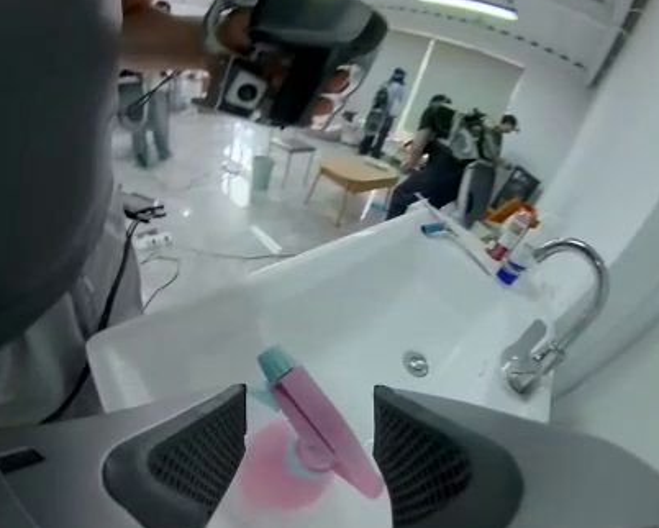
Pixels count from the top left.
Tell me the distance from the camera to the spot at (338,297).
17.9 inches

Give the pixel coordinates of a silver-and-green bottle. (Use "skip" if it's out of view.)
skip

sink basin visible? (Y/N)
Y

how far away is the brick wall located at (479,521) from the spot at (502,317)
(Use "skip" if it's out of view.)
skip

